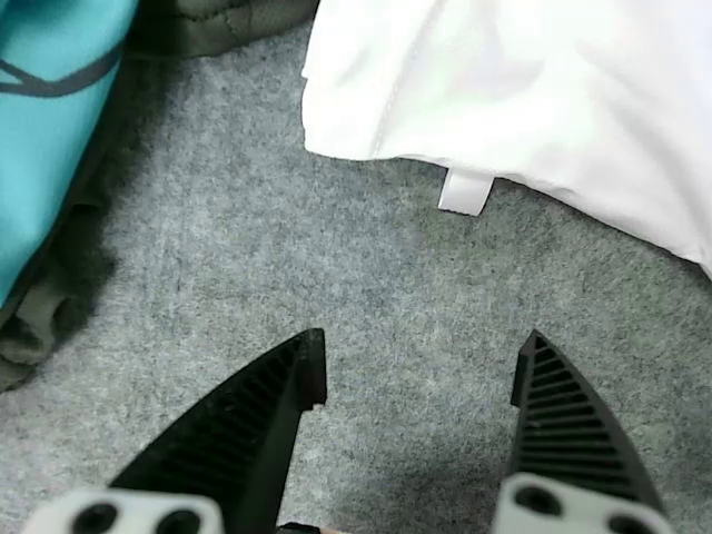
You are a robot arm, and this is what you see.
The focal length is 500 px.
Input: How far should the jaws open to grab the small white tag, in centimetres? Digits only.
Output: 1.5
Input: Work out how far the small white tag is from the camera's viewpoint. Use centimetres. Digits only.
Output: 17.0
